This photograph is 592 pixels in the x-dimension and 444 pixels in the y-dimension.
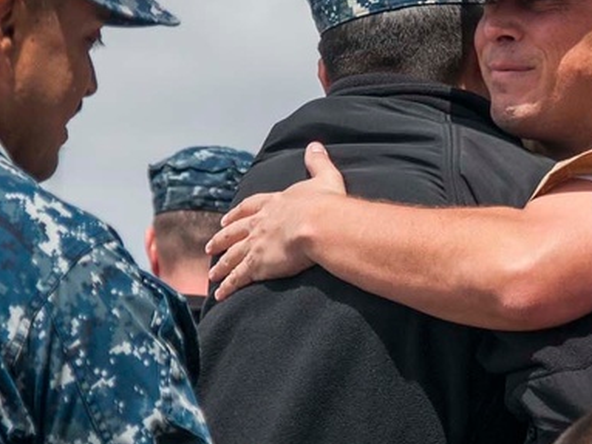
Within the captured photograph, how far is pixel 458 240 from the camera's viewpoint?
4072mm

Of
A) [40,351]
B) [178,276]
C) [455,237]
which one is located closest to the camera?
[40,351]

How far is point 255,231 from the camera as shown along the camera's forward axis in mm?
4364

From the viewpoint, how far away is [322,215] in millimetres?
4239

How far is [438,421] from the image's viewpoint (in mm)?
4196

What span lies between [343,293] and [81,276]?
3.99 ft

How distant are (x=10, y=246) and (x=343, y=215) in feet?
4.04

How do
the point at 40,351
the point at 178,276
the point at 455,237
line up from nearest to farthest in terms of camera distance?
the point at 40,351, the point at 455,237, the point at 178,276

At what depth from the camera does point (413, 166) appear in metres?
4.42

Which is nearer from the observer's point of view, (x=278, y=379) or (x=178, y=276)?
(x=278, y=379)

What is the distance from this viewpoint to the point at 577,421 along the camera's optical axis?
3.62 meters

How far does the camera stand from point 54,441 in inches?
121

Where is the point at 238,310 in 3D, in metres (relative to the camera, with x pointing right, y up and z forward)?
(-0.11, -0.17, 4.37)

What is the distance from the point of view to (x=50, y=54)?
11.2 ft

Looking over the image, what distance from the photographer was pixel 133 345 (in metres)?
3.12

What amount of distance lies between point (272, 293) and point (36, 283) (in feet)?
4.26

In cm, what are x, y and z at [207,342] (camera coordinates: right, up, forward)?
(-17, -24, 440)

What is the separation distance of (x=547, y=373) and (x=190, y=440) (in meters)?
1.08

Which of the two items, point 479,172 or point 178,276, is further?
point 178,276

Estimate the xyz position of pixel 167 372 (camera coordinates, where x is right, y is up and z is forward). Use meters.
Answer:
(-0.18, -0.21, 3.16)

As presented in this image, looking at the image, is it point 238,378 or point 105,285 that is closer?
point 105,285

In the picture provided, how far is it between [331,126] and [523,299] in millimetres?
736

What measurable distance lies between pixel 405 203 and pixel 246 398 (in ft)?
1.61
